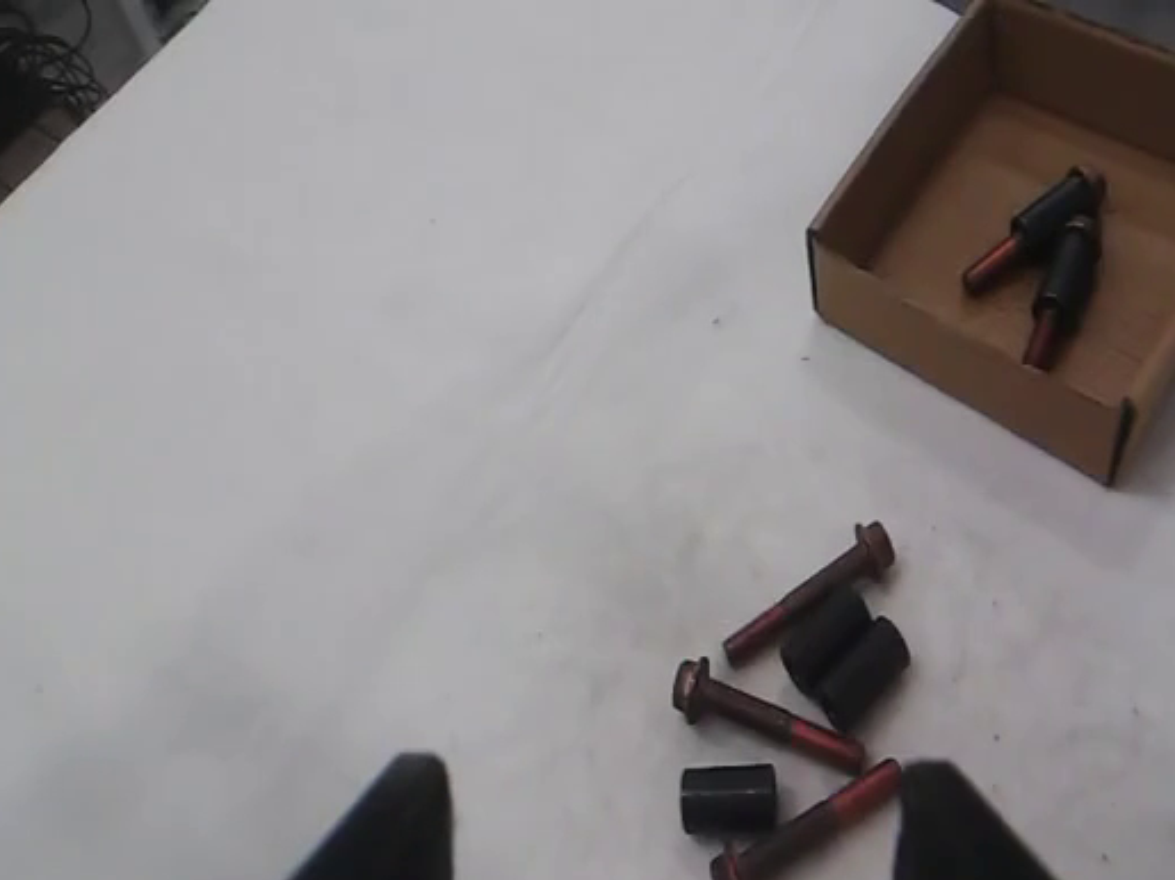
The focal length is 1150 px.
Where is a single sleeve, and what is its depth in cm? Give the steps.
Pixel: (728, 799)
Endpoints: (680, 804), (775, 799)
Apparent size = sqrt((775 - 680)^2 + (804 - 799)^2) = 95 px
True size ≈ 3.1 cm
Distance = focal length * true size / apparent size = 1150 * 3.1 / 95 = 37.5 cm
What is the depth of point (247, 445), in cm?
47.9
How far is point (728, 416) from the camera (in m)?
0.449
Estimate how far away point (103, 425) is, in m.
0.495
